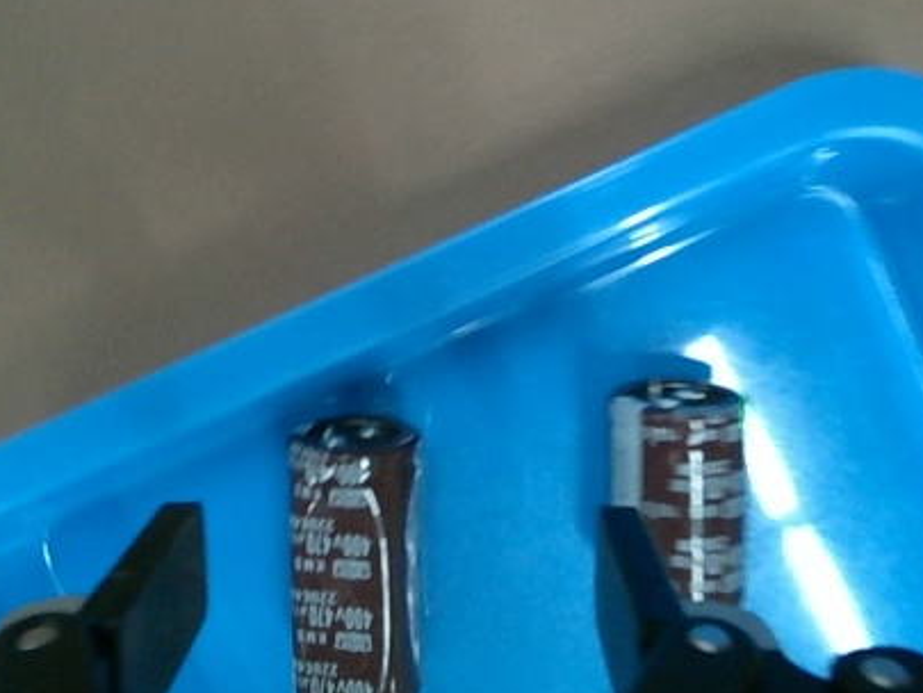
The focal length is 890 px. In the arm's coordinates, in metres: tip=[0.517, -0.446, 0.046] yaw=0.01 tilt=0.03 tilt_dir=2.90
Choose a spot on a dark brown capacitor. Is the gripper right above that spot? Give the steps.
Dark brown capacitor: pixel (352, 466)
Spot straight below the gripper: (409, 520)
Gap right in the image ≈ -0.011 m
Gap up in the image ≈ 0.014 m
Image right, in the arm's axes = (cos(yaw), sin(yaw)) = (cos(0.01), sin(0.01)) = (1.000, 0.010)
Image up, in the arm's axes = (-sin(yaw), cos(yaw)) = (-0.010, 1.000)
Move = gap right · image right + gap up · image up = -0.011 · (1.000, 0.010) + 0.014 · (-0.010, 1.000) = (-0.011, 0.014) m
Goal = tip + move = (0.517, -0.446) + (-0.011, 0.014) = (0.506, -0.432) m
Distance to move = √((-0.011)² + 0.014²) = 0.018 m
Lined up (within 0.02 m)? 0.018 < 0.02, so yes
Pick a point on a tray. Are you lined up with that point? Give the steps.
Tray: pixel (839, 249)
Spot straight below the gripper: (409, 520)
Gap right in the image ≈ 0.099 m
Gap up in the image ≈ 0.054 m
Image right, in the arm's axes = (cos(yaw), sin(yaw)) = (cos(0.01), sin(0.01)) = (1.000, 0.010)
Image up, in the arm's axes = (-sin(yaw), cos(yaw)) = (-0.010, 1.000)
Move = gap right · image right + gap up · image up = 0.099 · (1.000, 0.010) + 0.054 · (-0.010, 1.000) = (0.098, 0.055) m
Goal = tip + move = (0.517, -0.446) + (0.098, 0.055) = (0.615, -0.391) m
Distance to move = √(0.098² + 0.055²) = 0.112 m
Lined up (within 0.02 m)? 0.112 ≥ 0.02, so no
